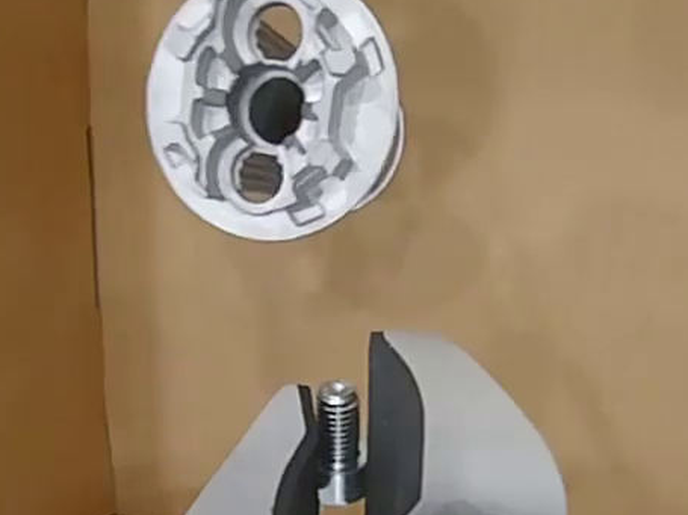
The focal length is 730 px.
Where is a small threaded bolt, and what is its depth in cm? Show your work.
Pixel: (339, 441)
Edges: (337, 380), (343, 506)
Span in the image = √((343 − 337)² + (506 − 380)²) = 126 px
True span ≈ 2.0 cm
Depth = focal length × true span / span in the image = 730 × 2.0 / 126 = 11.6 cm
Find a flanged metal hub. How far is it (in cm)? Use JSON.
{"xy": [275, 100], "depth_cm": 16.6}
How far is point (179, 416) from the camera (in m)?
0.25
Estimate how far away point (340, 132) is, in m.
0.16
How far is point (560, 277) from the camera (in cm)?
21.4
